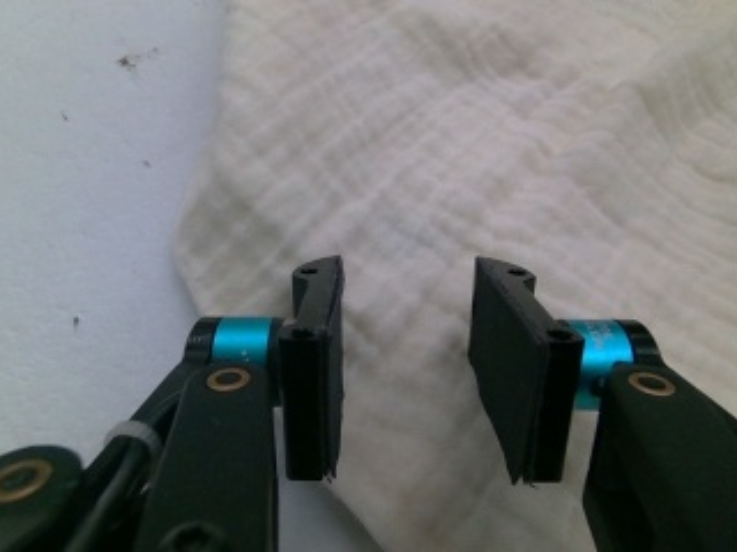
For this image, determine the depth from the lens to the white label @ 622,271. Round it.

white label not visible

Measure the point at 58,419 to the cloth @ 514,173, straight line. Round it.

around 12 cm

